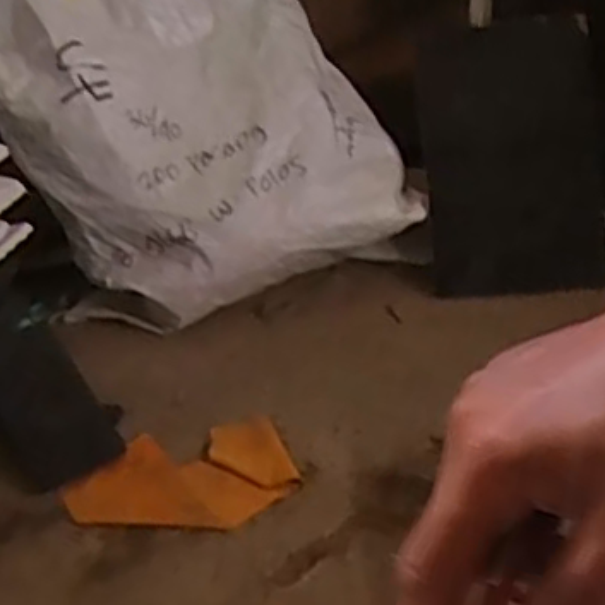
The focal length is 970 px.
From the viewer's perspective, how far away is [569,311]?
113.1cm

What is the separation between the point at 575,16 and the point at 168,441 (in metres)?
0.720

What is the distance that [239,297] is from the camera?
1.170 meters

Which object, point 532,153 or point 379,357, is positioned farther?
point 532,153

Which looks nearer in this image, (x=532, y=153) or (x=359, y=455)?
(x=359, y=455)

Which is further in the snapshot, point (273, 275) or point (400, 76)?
point (400, 76)

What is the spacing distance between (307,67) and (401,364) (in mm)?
390

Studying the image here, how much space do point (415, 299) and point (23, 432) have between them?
47.2 cm

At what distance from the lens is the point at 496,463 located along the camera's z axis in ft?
1.002

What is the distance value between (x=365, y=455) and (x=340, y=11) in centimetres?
62.9

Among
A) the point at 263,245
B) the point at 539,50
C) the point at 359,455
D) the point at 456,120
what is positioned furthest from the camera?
the point at 456,120

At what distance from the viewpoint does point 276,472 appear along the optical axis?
3.186 ft

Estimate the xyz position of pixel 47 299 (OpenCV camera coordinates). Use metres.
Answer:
(-0.326, -0.006, 1.264)

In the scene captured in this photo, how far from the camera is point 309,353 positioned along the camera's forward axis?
1.102 meters

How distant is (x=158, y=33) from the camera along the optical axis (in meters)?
1.151

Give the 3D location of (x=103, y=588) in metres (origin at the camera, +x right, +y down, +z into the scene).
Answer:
(-0.172, 0.248, 0.881)

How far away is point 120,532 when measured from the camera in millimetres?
939

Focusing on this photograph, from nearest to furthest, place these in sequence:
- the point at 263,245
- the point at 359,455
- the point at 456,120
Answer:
the point at 359,455 < the point at 263,245 < the point at 456,120

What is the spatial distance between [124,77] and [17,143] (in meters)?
0.145

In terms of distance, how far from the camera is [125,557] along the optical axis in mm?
909

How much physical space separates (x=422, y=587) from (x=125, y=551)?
2.137 ft

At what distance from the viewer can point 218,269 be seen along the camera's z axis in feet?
3.697

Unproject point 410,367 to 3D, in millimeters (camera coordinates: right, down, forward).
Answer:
(117, 70, 1054)
